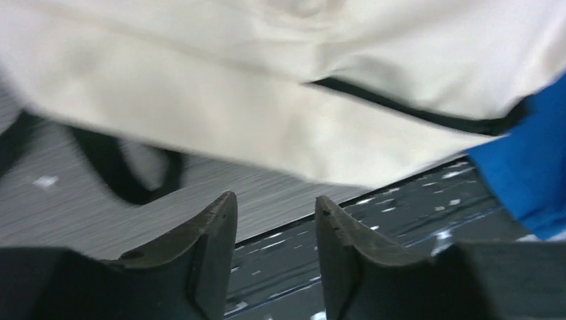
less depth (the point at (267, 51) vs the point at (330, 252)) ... The point at (330, 252).
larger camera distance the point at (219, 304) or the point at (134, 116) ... The point at (134, 116).
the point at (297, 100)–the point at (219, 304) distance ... 119 millimeters.
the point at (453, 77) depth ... 176 millimeters.
